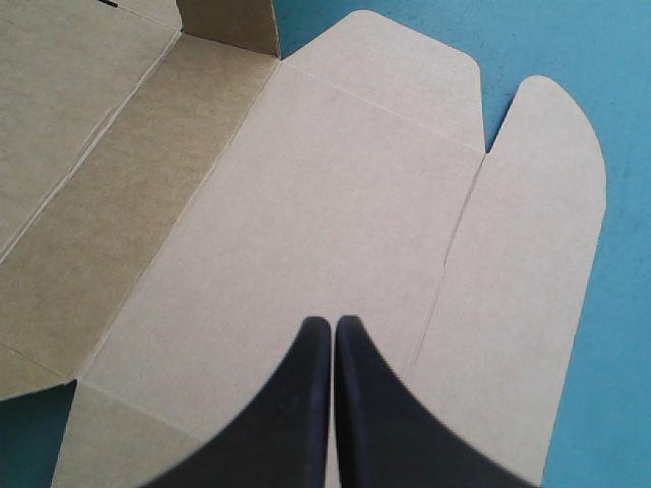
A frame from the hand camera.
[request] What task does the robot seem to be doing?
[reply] Folding or closing a cardboard box
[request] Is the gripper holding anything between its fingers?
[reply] No, its dark fingers are almost together with nothing visible held between them.
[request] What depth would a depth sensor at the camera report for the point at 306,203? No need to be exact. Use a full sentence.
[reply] The camera is separated from the point at 306,203 by 15 in.
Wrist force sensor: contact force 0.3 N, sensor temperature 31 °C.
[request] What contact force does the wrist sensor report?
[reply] 0.3 N
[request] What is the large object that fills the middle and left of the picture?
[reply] It is an open brown cardboard box with its flaps unfolded.
